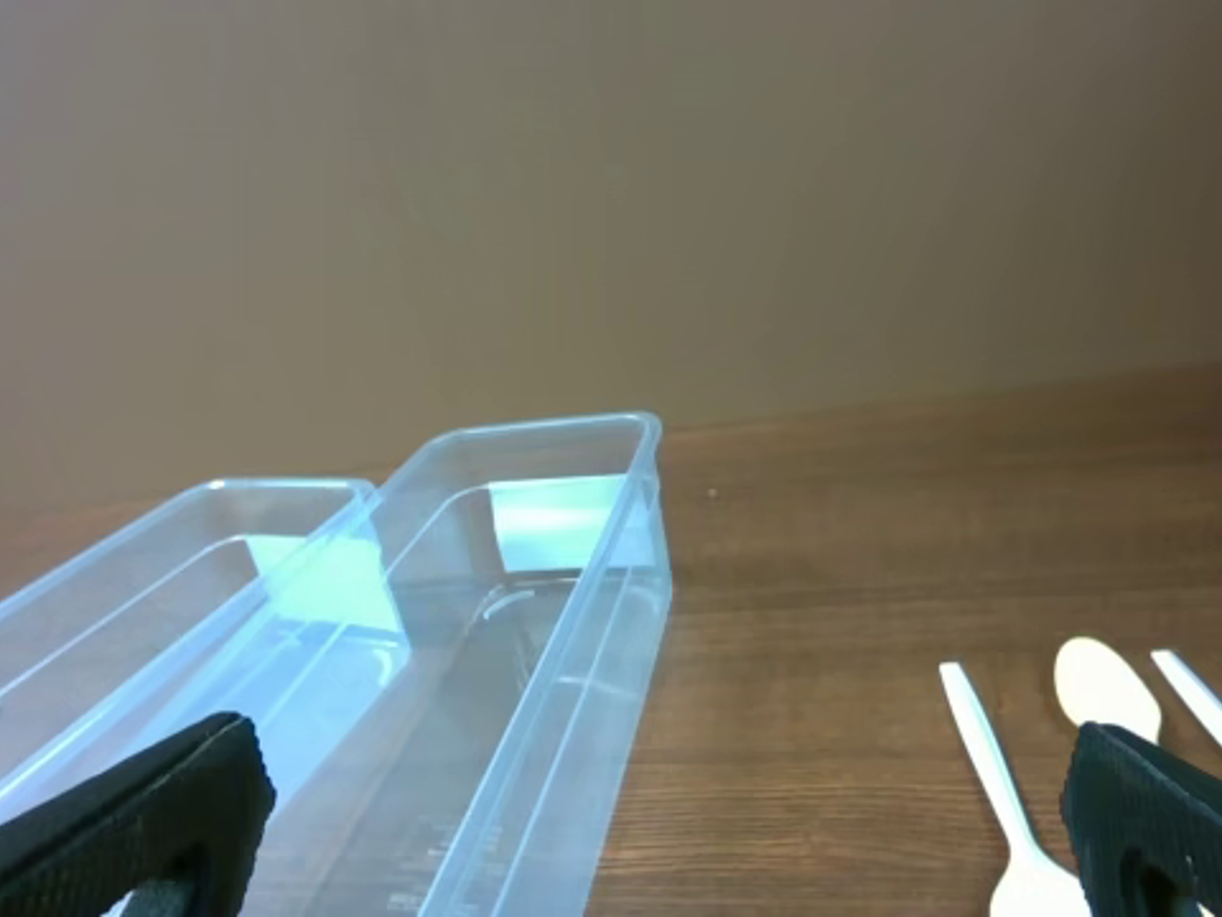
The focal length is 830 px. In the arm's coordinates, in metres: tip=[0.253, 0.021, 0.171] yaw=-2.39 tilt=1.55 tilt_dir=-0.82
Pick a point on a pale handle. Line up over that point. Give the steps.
Pale handle: pixel (981, 742)
Spot straight below the gripper: below the picture
Error right in the picture ≈ 0.090 m
Error up in the picture ≈ 0.170 m
Picture right, in the arm's axes = (cos(yaw), sin(yaw)) = (cos(-2.39), sin(-2.39)) = (-0.731, -0.683)
Picture up, in the arm's axes = (-sin(yaw), cos(yaw)) = (0.683, -0.731)
Move = error right · picture right + error up · picture up = 0.090 · (-0.731, -0.683) + 0.170 · (0.683, -0.731) = (0.050, -0.186) m
New position = tip + move = (0.253, 0.021) + (0.050, -0.186) = (0.303, -0.165) m
Distance to move = √(0.050² + (-0.186)²) = 0.193 m
Lined up before moving (within 0.02 m)? 0.193 ≥ 0.02, so no
